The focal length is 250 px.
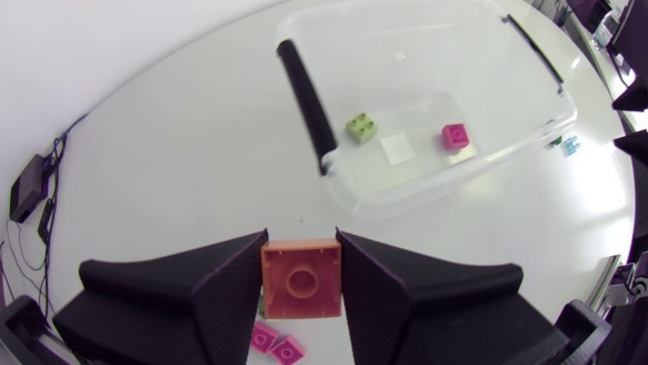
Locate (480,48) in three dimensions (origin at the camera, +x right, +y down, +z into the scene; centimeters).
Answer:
(22.6, -18.2, 26.7)

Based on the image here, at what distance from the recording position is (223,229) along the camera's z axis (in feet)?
1.030

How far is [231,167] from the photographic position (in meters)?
0.339

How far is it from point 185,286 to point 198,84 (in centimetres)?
44.8

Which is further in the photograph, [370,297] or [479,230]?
[479,230]

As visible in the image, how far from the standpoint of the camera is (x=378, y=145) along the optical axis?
340 millimetres

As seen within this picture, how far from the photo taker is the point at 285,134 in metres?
0.352

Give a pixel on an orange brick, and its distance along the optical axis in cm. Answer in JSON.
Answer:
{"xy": [301, 280], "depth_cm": 9.3}

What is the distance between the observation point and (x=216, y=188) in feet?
1.087

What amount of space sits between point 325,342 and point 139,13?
629 millimetres

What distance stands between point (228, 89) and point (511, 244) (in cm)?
51.5

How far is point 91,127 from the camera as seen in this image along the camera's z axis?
0.384 meters

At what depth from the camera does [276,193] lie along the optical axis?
32.7 cm

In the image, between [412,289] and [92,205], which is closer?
[412,289]

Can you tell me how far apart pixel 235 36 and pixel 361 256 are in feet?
1.664

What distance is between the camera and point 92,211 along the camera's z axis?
0.326 m

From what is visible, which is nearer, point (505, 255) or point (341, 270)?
point (341, 270)

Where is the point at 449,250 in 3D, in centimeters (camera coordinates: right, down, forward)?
(16.7, 9.1, 29.6)
